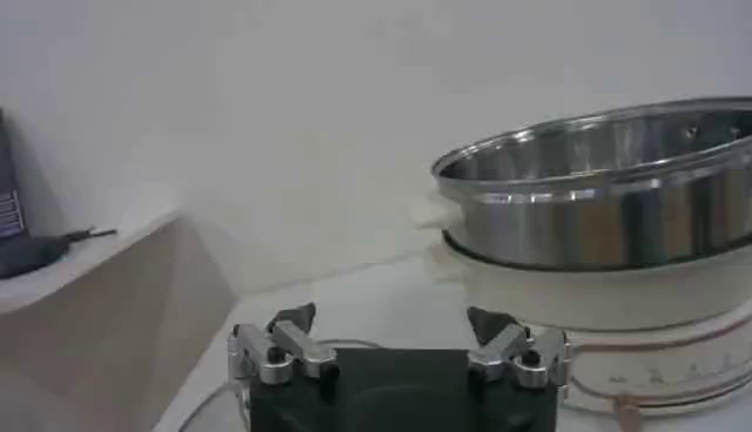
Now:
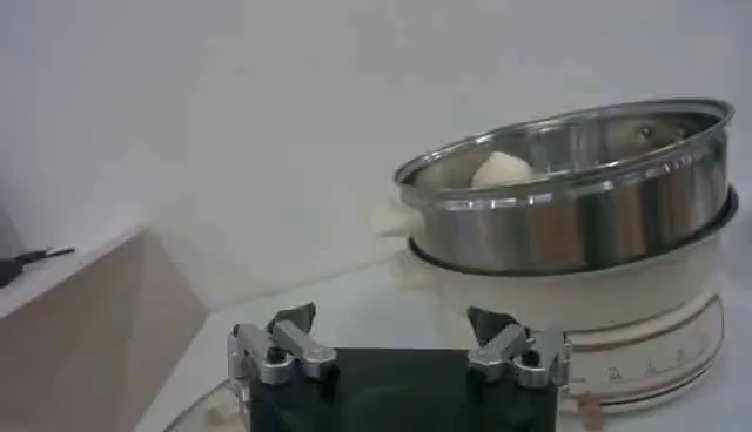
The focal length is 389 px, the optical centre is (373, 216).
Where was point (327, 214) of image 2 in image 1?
[358, 206]
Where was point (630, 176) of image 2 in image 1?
[678, 175]
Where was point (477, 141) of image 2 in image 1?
[515, 136]
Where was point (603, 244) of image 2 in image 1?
[647, 244]
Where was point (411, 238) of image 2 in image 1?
[446, 231]
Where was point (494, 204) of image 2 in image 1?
[533, 199]
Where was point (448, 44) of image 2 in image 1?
[486, 38]
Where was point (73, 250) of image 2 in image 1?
[115, 232]
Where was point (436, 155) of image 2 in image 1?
[474, 149]
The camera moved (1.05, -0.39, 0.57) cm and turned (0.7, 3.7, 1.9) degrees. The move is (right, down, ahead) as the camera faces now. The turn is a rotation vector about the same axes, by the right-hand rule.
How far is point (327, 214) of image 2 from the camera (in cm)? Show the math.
Same point in image 1: (358, 206)
Lens distortion: small
Without the rotation = (358, 206) rotated by (-0.7, -3.7, -1.9) degrees = (333, 212)
Disparity in x = 333 - 327 = 6 px, too small to triangulate
Depth by eye ≈ 73.1 cm
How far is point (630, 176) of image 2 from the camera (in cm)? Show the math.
Same point in image 1: (678, 175)
Lens distortion: small
Without the rotation = (678, 175) rotated by (-0.7, -3.7, -1.9) degrees = (638, 172)
Disparity in x = 638 - 630 = 8 px, too small to triangulate
Depth by eye ≈ 24.4 cm
